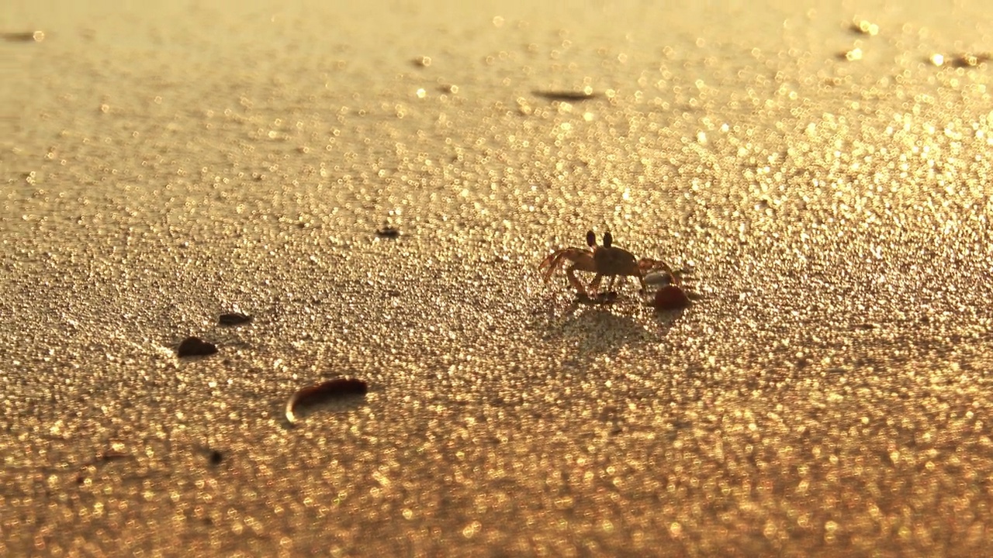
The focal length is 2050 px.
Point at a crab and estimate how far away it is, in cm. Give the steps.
Position in the image: (602, 265)
Endpoints: (541, 261), (671, 269)
Apparent size = sqrt((671 - 541)**2 + (269 - 261)**2) = 130 px
Real size ~ 5.1 cm
Depth = focal length * real size / apparent size = 2050 * 5.1 / 130 = 80.4 cm
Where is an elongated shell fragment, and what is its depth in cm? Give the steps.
Position in the image: (323, 394)
Endpoints: (286, 407), (364, 381)
Apparent size = sqrt((364 - 286)**2 + (407 - 381)**2) = 82 px
Real size ~ 2.9 cm
Depth = focal length * real size / apparent size = 2050 * 2.9 / 82 = 72.5 cm
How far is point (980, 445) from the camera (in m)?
0.666
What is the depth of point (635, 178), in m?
0.939
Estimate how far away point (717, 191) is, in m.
0.914
